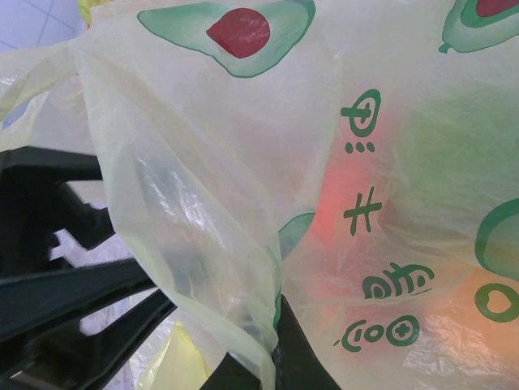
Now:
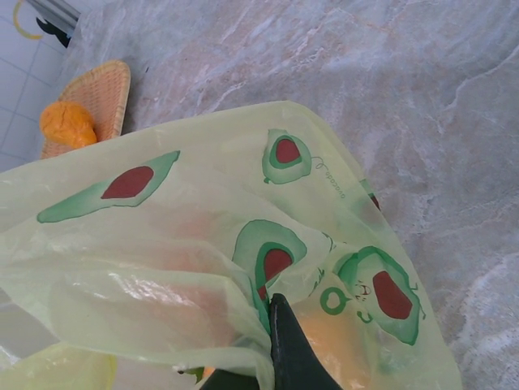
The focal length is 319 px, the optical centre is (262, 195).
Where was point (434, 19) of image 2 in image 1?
out of view
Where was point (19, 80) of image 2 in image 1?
out of view
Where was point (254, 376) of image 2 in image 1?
on the gripper
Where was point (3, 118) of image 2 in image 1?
[37, 18]
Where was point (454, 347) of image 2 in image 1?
out of view
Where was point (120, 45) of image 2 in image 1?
out of view
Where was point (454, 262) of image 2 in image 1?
out of view
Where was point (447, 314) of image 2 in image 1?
out of view
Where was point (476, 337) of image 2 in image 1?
out of view
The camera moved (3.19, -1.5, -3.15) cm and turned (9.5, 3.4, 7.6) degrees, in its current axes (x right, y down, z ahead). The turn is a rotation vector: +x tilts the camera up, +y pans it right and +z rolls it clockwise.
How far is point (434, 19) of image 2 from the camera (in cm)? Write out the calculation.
Match in image 1: out of view, so can't triangulate
Estimated depth: about 25.9 cm
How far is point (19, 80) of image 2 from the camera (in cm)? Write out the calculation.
Match in image 1: out of view, so can't triangulate
Estimated depth: about 63.9 cm
